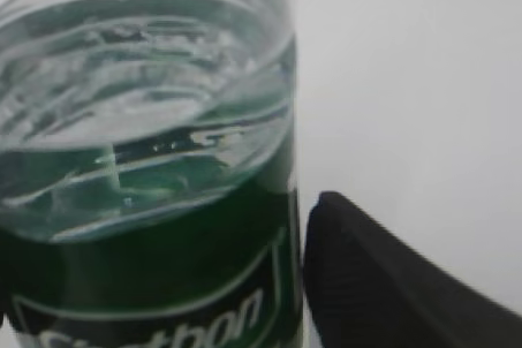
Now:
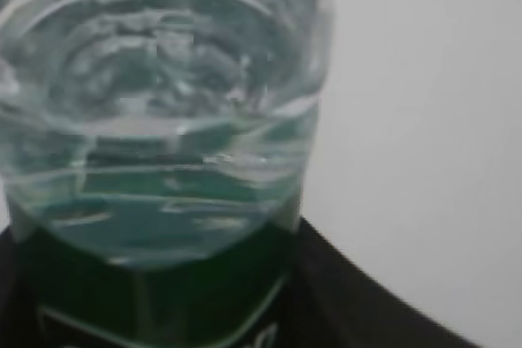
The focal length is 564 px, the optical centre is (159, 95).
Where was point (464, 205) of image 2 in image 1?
out of view
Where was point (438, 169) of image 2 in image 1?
out of view
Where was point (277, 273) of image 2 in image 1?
on the gripper
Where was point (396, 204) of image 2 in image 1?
out of view
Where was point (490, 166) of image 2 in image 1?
out of view
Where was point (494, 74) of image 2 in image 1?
out of view
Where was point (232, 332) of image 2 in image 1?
on the gripper
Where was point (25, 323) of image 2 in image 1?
on the gripper
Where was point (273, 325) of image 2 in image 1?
on the gripper
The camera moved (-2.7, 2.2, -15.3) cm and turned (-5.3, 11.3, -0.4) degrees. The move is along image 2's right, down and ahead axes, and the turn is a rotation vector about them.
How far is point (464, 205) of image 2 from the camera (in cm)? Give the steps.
In image 1: out of view, so can't triangulate
Depth by eye ≈ 25.8 cm
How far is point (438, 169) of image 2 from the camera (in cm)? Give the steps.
In image 1: out of view, so can't triangulate
Depth by eye ≈ 27.6 cm
